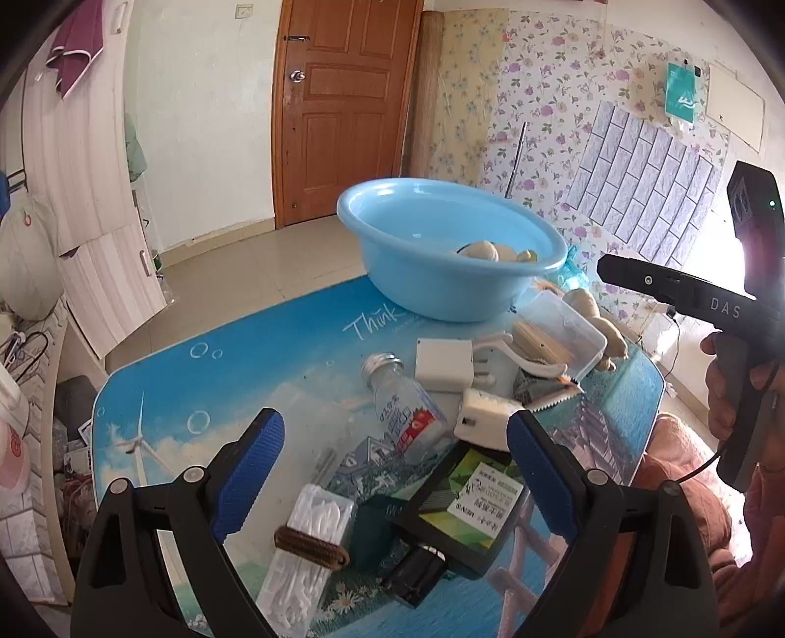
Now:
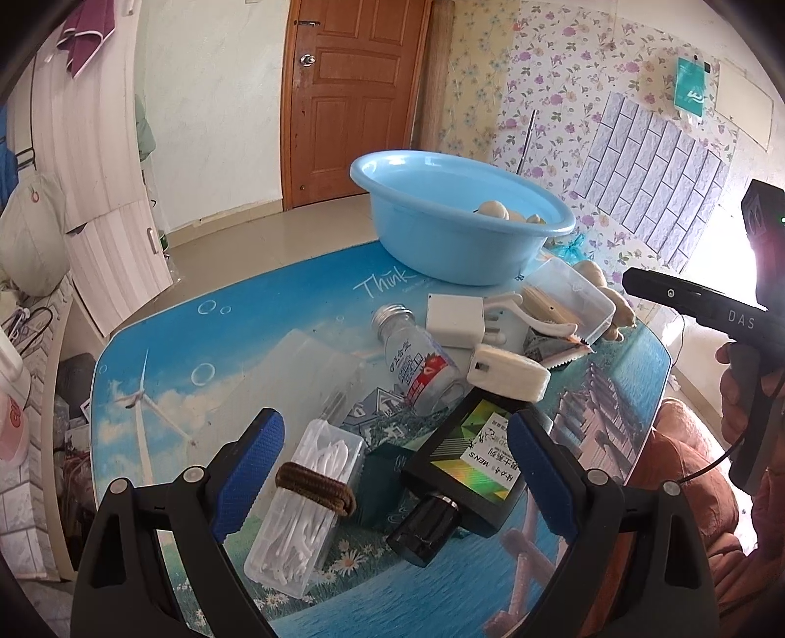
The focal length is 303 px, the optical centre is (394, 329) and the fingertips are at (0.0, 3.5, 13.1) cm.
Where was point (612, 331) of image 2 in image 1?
[604, 362]
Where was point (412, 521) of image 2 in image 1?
[401, 570]
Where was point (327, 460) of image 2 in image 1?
[321, 519]
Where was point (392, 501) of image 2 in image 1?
[383, 548]
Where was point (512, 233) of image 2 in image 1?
[502, 275]
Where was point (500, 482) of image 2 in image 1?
[485, 531]
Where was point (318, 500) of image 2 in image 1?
[313, 560]
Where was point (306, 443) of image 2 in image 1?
[301, 507]
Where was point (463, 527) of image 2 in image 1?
[451, 570]
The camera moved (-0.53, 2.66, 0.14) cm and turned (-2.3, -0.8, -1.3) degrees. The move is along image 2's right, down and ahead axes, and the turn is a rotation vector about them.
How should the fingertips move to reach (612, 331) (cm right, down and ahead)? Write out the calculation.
Same point in image 1: (604, 362)
Lens distortion: too large to triangulate
Depth by eye ≈ 25.0 cm
Right of the camera ≈ 22.3 cm
Down from the camera ≈ 0.2 cm
Offset = (right, down, depth) − fingertips = (22.3, 0.2, 25.0) − (0.0, 3.5, 13.1) = (22.3, -3.3, 11.9) cm
Between the fingers? no
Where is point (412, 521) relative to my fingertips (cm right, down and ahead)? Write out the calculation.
Same point in image 1: (401, 570)
Lens distortion: too large to triangulate
Depth by eye ≈ 11.4 cm
Right of the camera ≈ 0.8 cm
Down from the camera ≈ 8.5 cm
Offset = (right, down, depth) − fingertips = (0.8, 8.5, 11.4) − (0.0, 3.5, 13.1) = (0.8, 5.0, -1.7) cm
Between the fingers? no
